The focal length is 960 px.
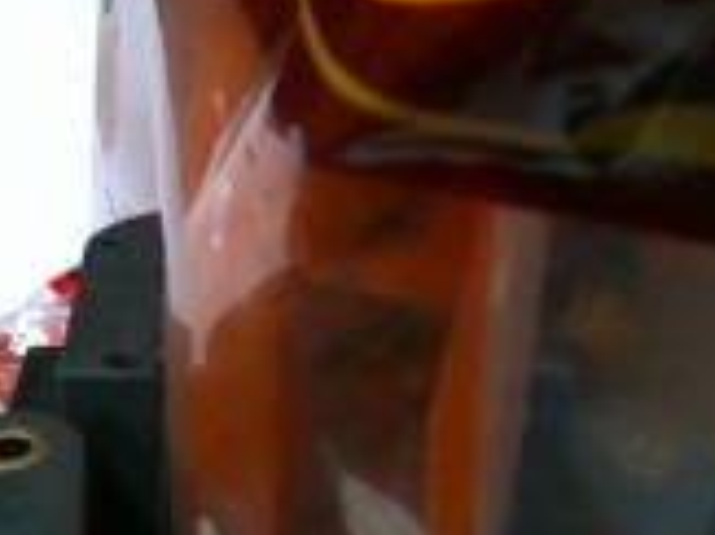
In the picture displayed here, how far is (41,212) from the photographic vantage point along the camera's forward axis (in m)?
0.405

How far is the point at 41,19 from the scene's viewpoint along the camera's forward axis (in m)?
0.527

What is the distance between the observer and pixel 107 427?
0.261 feet

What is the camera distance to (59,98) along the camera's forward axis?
0.472 metres

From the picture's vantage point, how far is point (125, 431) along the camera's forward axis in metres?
0.080

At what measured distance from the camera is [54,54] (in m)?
0.502

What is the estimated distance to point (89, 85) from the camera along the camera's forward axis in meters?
0.483

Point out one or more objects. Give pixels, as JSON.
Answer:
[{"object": "bag", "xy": [489, 357]}]
